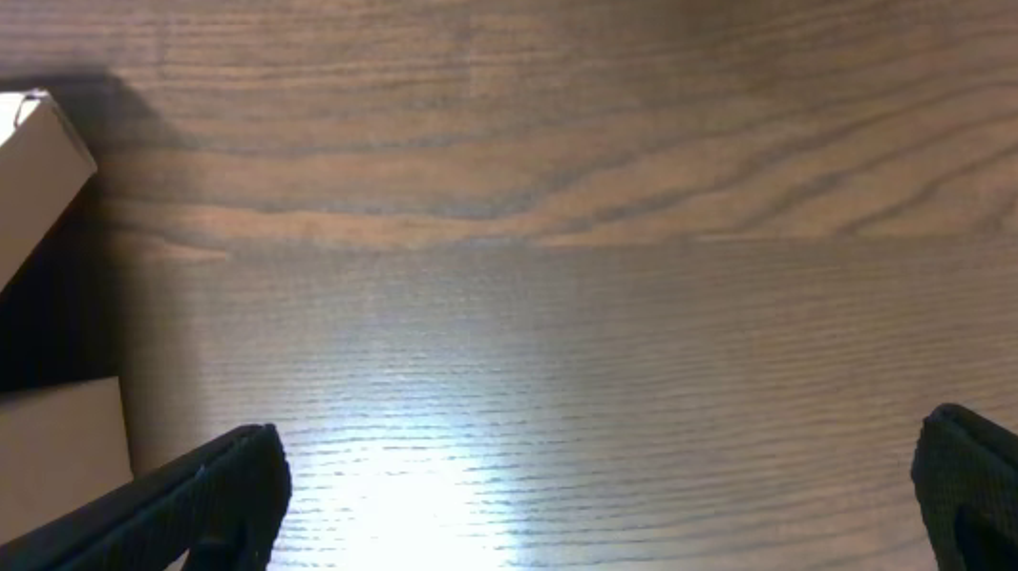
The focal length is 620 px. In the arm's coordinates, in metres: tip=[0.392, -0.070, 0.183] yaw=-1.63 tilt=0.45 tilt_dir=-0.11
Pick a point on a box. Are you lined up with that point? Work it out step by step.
Box: pixel (39, 167)
Spot straight below the gripper: (578, 329)
Gap right in the image ~ -0.225 m
Gap up in the image ~ 0.070 m
Image right, in the arm's axes = (cos(yaw), sin(yaw)) = (cos(-1.63), sin(-1.63)) = (-0.059, -0.998)
Image up, in the arm's axes = (-sin(yaw), cos(yaw)) = (0.998, -0.059)
Move = gap right * image right + gap up * image up = -0.225 * (-0.059, -0.998) + 0.070 * (0.998, -0.059) = (0.083, 0.220) m
Target = tip + move = (0.392, -0.070) + (0.083, 0.220) = (0.475, 0.150) m
Length of the move = sqrt(0.083**2 + 0.220**2) = 0.235 m
Lined up (within 0.02 m)? 0.235 >= 0.02, so no
